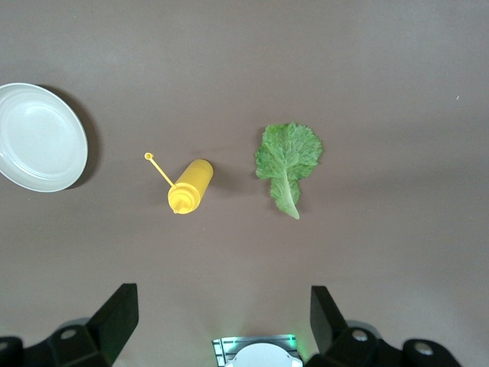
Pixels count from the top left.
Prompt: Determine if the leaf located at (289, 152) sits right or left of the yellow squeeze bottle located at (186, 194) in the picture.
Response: Right.

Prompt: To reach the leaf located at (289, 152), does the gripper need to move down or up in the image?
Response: Up.

